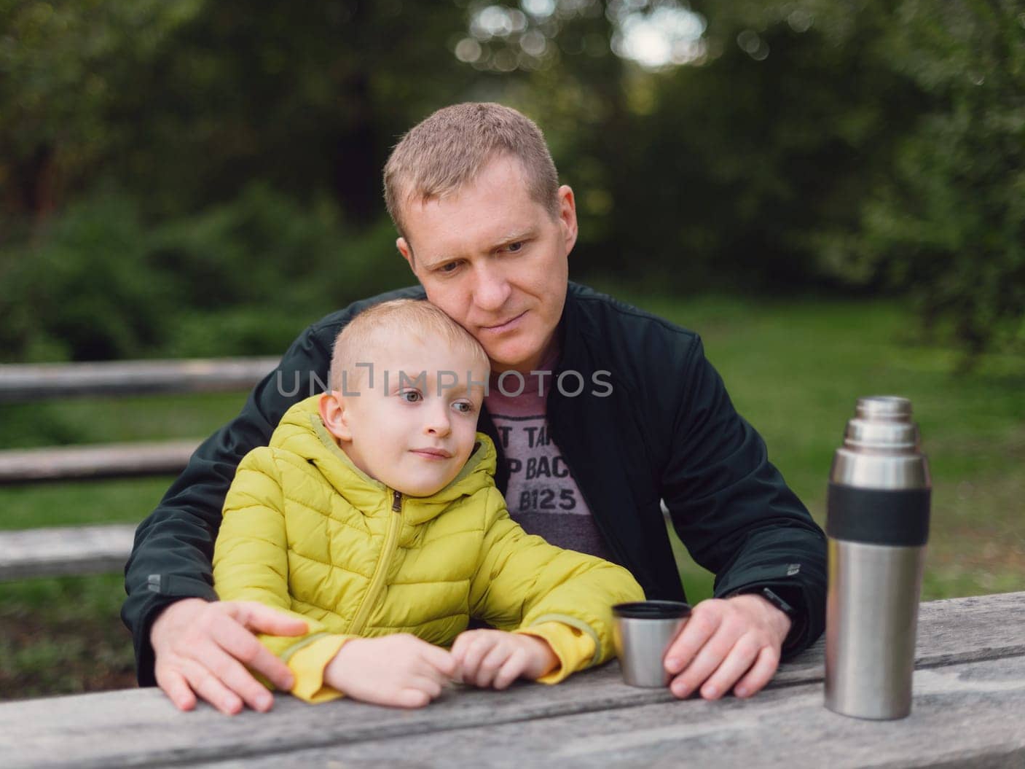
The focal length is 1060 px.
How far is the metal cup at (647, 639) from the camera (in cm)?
138.0
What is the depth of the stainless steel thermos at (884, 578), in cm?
123.8
